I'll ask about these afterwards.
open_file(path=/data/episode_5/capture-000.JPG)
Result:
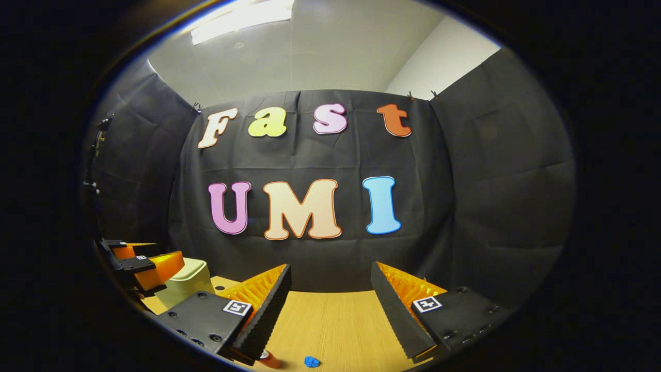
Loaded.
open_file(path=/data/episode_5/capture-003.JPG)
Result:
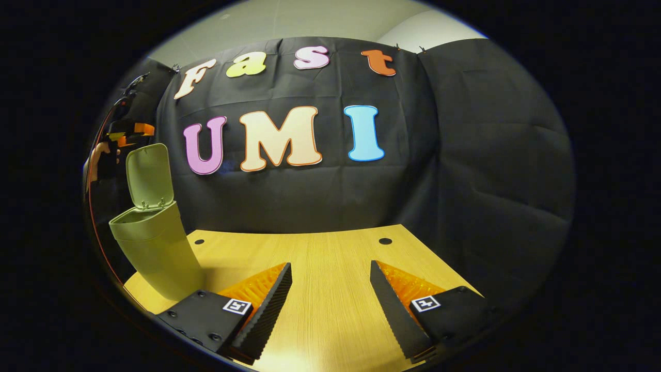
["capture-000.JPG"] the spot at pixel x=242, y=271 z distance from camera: 67.4 cm
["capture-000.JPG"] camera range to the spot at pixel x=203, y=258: 67.4 cm
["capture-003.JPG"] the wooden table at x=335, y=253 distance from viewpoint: 57.6 cm
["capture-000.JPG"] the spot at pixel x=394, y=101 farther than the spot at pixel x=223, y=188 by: 22.9 cm
